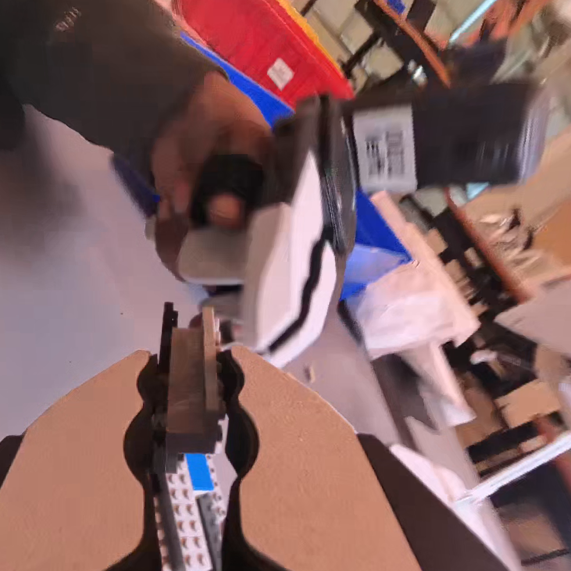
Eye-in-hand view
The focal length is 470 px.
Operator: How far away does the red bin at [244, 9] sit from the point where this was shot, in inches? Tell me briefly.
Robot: The camera is separated from the red bin at [244, 9] by 34.0 in.
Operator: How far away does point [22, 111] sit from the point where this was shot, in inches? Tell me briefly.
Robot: The camera is separated from point [22, 111] by 13.1 in.
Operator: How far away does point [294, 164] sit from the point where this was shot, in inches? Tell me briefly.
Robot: The camera is separated from point [294, 164] by 7.6 in.
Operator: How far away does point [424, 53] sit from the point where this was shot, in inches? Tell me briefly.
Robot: The camera is separated from point [424, 53] by 129.7 in.
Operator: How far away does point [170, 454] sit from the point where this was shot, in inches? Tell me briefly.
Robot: The camera is separated from point [170, 454] by 4.4 in.
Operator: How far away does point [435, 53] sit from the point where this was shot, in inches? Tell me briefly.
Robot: The camera is separated from point [435, 53] by 136.4 in.
